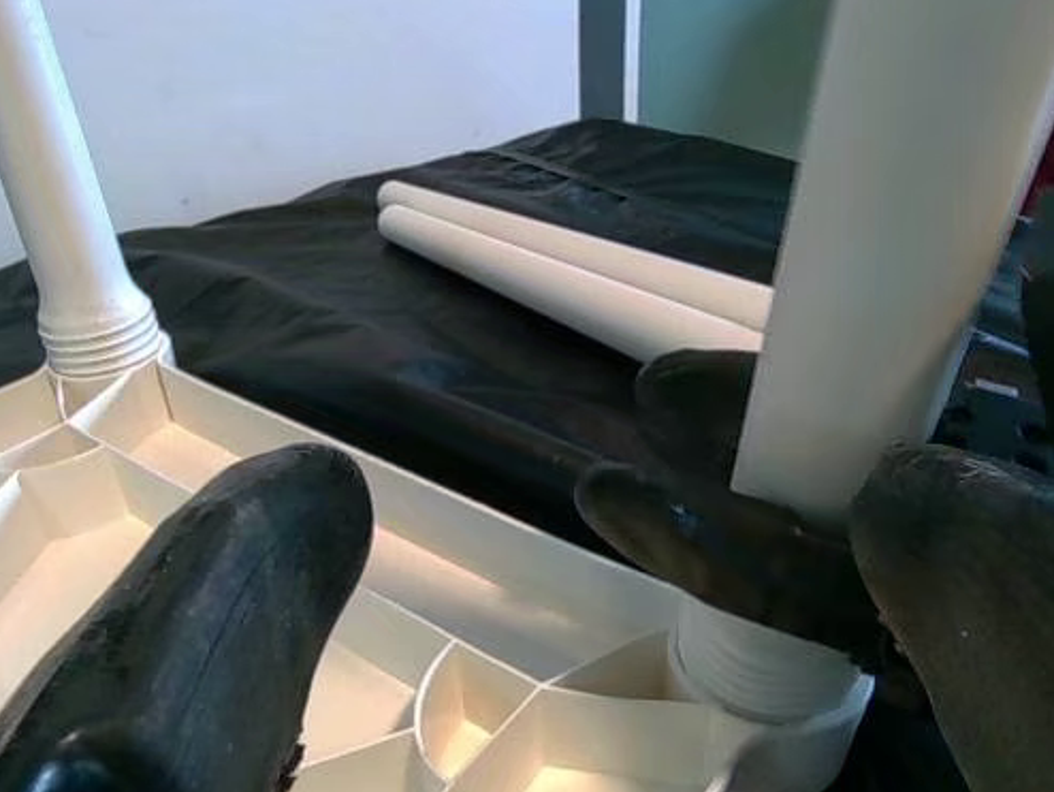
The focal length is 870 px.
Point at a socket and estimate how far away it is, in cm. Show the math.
Pixel: (771, 673)
Opposite edges: (668, 639), (838, 703)
Size in the image = sqrt((838 - 668)**2 + (703 - 639)**2) = 182 px
Actual size ~ 4.4 cm
Distance from the camera = focal length * actual size / size in the image = 870 * 4.4 / 182 = 21.0 cm
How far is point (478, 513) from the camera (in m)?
0.279
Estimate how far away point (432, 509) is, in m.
0.292
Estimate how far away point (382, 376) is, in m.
0.417
